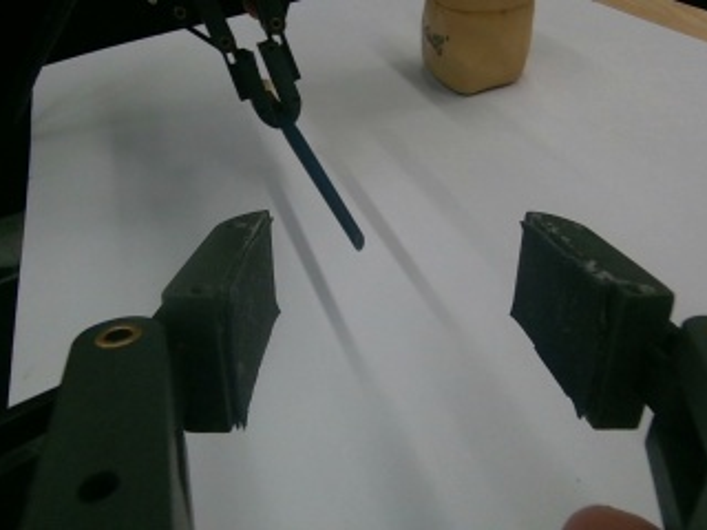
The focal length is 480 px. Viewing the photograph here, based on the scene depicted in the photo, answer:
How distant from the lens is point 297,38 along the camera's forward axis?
1.476 ft

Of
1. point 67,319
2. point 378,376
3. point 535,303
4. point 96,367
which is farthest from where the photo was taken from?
point 67,319

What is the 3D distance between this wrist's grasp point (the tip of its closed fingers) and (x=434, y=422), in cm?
8.9

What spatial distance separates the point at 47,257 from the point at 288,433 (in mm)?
185

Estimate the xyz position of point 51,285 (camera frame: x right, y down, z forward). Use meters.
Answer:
(-0.159, 0.011, 0.258)

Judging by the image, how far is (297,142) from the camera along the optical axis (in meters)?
0.25

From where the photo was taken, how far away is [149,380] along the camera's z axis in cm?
6.4

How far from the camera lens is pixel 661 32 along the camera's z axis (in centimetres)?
37.9

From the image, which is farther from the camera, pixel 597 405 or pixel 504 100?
pixel 504 100

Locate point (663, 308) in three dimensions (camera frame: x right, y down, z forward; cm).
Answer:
(4.9, 0.7, 7.3)

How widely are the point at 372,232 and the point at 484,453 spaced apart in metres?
0.13

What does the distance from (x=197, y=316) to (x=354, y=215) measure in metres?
0.20

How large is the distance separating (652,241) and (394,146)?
15.9cm

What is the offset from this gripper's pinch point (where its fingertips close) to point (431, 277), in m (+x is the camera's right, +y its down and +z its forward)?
(0.025, -0.001, 0.118)

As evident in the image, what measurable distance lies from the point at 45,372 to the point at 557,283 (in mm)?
223

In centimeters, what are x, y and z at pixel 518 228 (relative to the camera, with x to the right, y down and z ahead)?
(8.5, -1.9, 24.6)

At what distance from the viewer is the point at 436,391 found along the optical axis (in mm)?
189

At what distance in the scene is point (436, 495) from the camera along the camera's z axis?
0.534ft

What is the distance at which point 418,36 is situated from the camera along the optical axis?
1.395 feet

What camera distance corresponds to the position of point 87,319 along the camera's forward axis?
0.784ft

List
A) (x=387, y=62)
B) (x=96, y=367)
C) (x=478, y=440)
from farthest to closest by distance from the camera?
(x=387, y=62) > (x=478, y=440) > (x=96, y=367)

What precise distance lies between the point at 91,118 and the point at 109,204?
12.5 cm

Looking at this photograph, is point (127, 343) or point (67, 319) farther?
point (67, 319)

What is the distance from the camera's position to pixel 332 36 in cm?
44.6

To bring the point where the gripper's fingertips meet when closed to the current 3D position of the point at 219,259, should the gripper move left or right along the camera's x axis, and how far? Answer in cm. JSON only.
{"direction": "left", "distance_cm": 3.6}

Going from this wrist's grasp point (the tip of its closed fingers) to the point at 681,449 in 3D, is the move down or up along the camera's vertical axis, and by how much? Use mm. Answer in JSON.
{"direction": "down", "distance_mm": 20}

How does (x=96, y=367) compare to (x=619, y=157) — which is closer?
(x=96, y=367)
